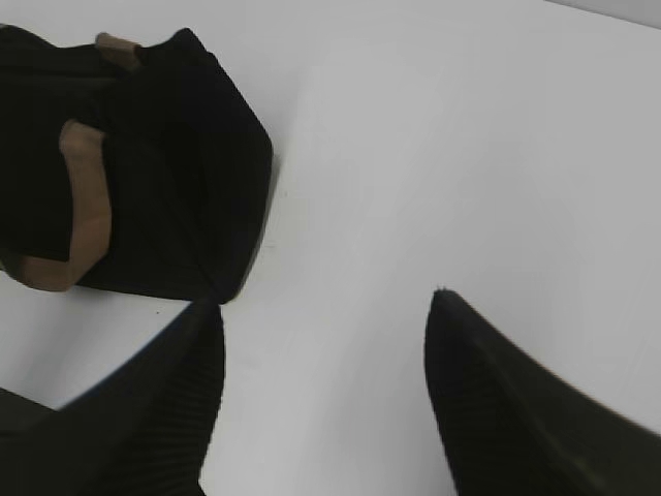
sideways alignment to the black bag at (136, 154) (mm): left 114
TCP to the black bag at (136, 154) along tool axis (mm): 210
